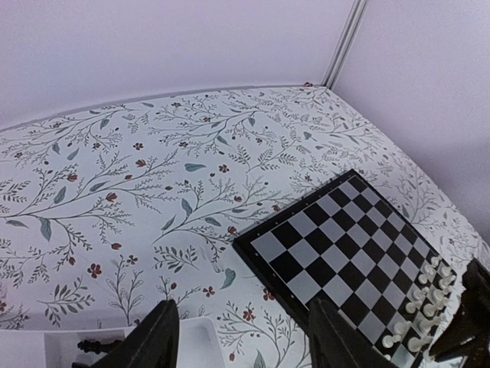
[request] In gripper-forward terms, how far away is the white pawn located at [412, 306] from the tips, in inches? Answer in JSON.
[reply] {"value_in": 4.4}
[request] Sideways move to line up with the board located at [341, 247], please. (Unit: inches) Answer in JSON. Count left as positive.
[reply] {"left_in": -5.1}
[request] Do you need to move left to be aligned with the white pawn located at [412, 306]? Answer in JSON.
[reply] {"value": false}
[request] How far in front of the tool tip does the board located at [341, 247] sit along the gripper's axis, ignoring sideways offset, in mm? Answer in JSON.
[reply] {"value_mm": 192}
